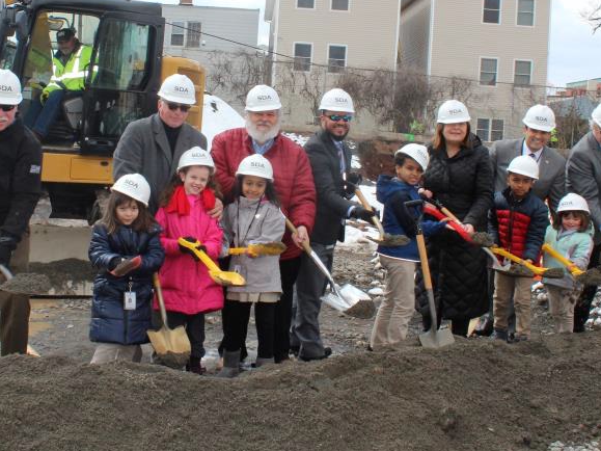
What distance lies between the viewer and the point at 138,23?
27.8ft

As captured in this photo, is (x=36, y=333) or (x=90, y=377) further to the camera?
(x=36, y=333)

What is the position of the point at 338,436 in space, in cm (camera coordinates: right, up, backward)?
(18, -96, -395)

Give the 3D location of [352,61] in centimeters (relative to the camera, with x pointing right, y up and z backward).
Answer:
(186, 587, -3089)

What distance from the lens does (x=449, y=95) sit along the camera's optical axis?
2961 centimetres

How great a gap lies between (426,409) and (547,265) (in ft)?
8.49

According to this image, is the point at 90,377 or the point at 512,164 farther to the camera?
the point at 512,164

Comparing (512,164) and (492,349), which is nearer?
(492,349)

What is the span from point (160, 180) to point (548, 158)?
9.54 ft

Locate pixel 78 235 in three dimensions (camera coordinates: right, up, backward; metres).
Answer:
(-2.20, -0.10, -8.64)

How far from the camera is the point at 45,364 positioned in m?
4.41

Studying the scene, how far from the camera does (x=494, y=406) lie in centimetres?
461

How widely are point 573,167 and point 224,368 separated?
2.94 meters

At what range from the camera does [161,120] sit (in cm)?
549

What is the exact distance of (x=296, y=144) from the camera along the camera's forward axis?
227 inches

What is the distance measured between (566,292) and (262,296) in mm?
2423

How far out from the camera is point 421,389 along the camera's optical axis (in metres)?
4.50

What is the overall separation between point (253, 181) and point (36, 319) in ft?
11.3

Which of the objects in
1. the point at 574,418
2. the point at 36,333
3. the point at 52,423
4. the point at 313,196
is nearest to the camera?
the point at 52,423

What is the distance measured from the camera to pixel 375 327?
5.87 metres

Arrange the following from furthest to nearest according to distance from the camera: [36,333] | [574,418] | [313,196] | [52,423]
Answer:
[36,333], [313,196], [574,418], [52,423]

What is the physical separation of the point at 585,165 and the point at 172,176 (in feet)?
9.85

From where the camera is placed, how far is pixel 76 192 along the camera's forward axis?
9.19 m
